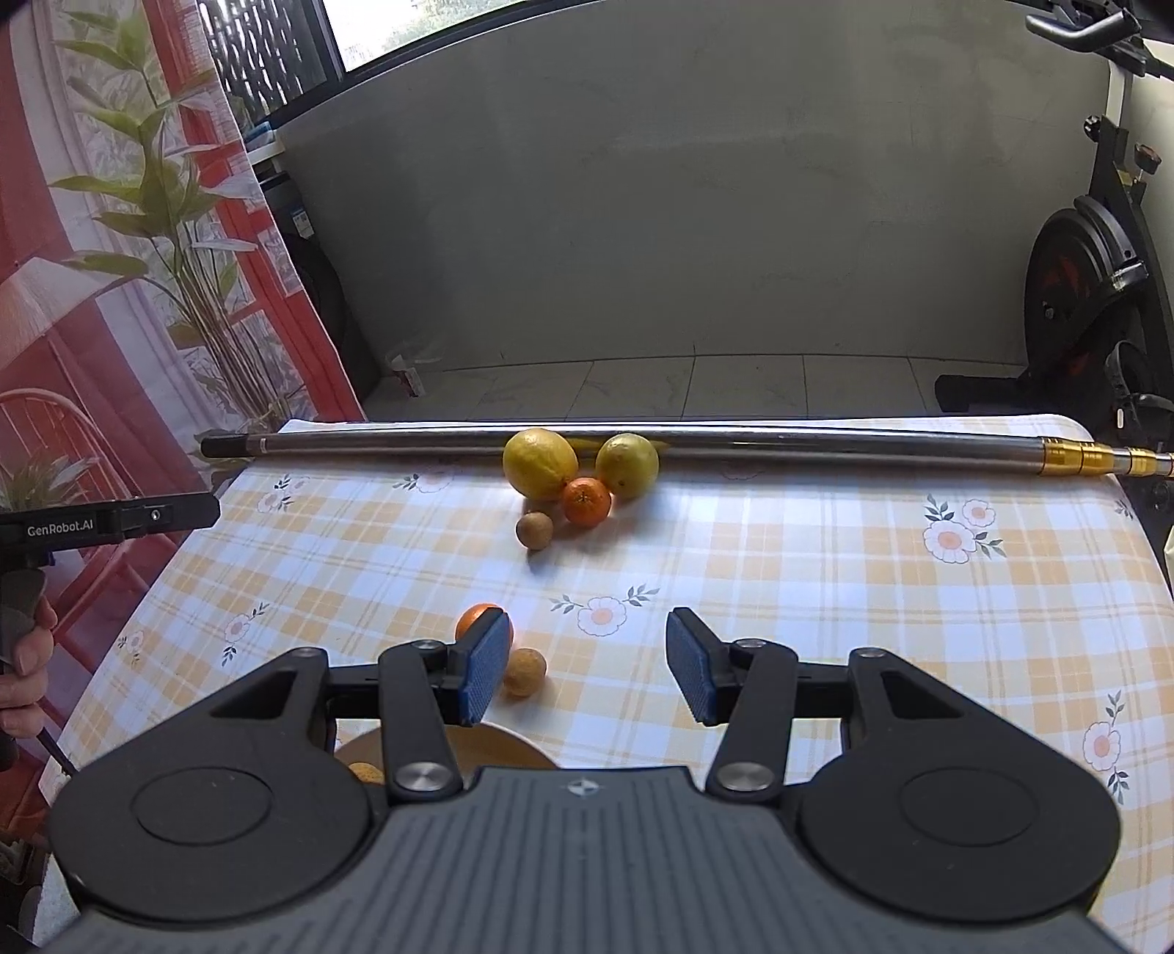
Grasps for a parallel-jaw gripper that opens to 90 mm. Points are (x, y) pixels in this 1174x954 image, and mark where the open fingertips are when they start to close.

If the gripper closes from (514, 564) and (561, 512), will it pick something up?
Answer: No

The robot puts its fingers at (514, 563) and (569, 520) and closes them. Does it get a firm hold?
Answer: No

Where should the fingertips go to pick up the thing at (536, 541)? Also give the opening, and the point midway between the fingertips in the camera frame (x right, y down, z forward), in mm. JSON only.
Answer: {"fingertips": [[511, 540], [564, 543]], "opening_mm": 42, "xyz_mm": [-33, 40, 389]}

